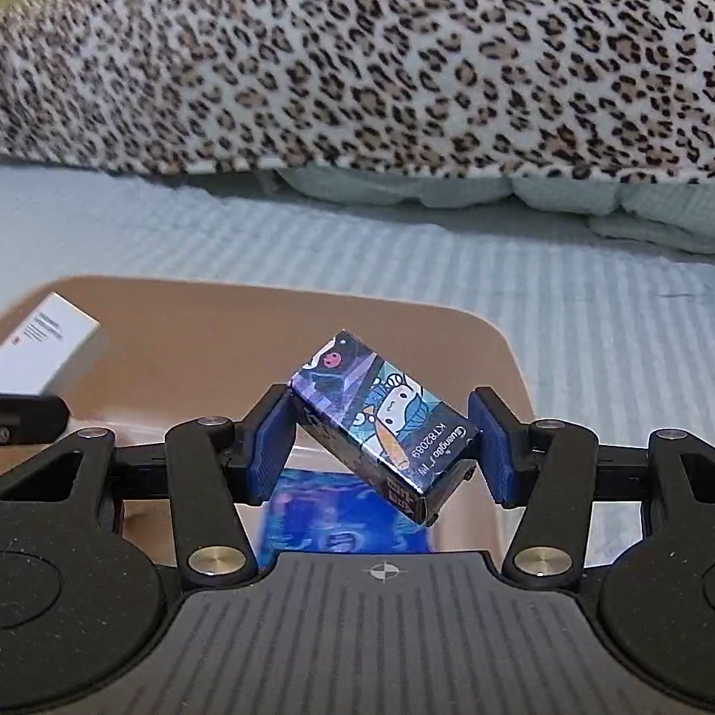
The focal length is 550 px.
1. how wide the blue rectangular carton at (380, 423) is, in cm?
2.6 cm
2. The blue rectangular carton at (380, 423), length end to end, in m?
0.046 m
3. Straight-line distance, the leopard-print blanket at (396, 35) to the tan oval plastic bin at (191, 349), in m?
0.428 m
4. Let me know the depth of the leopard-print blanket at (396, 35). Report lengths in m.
0.588 m
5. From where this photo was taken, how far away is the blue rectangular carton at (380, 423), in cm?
12.2 cm
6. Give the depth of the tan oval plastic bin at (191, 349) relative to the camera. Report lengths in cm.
34.1 cm
